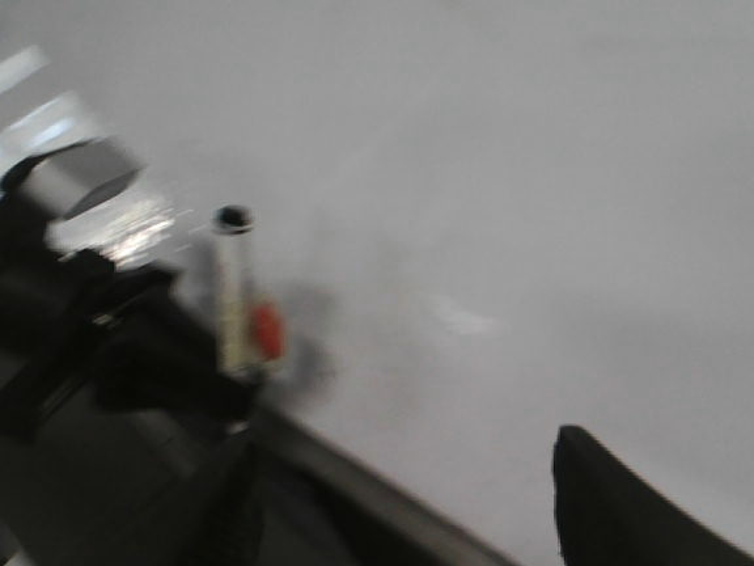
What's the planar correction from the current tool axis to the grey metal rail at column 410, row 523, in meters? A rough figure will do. 0.01 meters right; 0.14 meters down
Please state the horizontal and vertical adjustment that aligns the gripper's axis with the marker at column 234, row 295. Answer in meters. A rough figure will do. 0.07 meters left; 0.03 meters down
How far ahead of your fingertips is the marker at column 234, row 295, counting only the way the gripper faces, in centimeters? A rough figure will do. approximately 17 centimeters
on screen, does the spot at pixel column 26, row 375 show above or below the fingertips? above
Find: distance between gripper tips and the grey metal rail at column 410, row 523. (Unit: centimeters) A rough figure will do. approximately 21 centimeters
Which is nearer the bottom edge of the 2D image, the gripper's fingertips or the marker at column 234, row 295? the gripper's fingertips
